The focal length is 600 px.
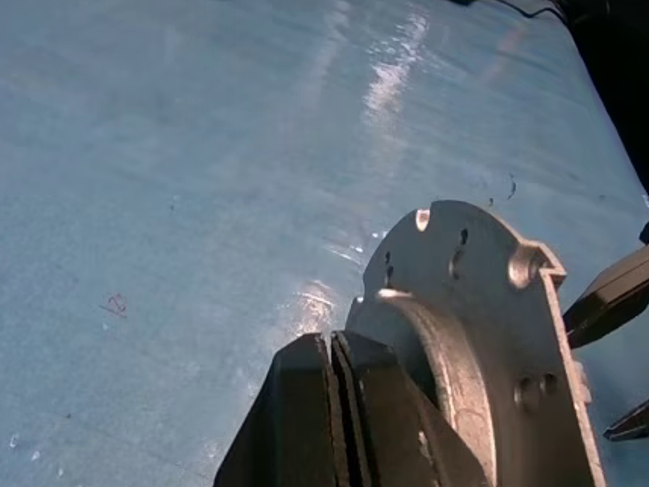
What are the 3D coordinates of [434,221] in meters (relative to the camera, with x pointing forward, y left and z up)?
(0.127, -0.023, 0.004)

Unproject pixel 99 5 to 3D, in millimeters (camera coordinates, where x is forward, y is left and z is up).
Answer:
(397, 152, 161)

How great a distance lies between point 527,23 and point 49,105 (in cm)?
66.3

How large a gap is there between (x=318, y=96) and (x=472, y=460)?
0.35 meters

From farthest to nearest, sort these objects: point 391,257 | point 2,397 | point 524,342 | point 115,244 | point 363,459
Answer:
point 115,244 > point 2,397 > point 391,257 > point 524,342 > point 363,459

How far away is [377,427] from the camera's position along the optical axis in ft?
0.23

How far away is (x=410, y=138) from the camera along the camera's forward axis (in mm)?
401

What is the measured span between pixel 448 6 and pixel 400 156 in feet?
1.38

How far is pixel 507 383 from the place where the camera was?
0.315 ft

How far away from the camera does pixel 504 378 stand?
9.7 centimetres

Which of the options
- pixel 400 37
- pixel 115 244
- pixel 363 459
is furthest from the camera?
pixel 400 37

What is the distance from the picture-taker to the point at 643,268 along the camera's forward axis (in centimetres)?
22.9

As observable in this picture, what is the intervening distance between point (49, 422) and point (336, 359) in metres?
0.12

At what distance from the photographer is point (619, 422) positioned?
22.8 centimetres

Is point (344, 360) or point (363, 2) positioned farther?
point (363, 2)

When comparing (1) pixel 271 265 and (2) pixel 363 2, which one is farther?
(2) pixel 363 2

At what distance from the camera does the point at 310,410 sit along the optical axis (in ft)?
0.24

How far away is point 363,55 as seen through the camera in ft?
1.61

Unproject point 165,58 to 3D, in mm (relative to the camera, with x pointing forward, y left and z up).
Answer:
(368, 98, 115)

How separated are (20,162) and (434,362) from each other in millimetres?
216

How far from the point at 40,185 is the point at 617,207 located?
0.38 metres

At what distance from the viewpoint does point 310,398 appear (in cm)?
7.5

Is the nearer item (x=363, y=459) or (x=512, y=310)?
(x=363, y=459)
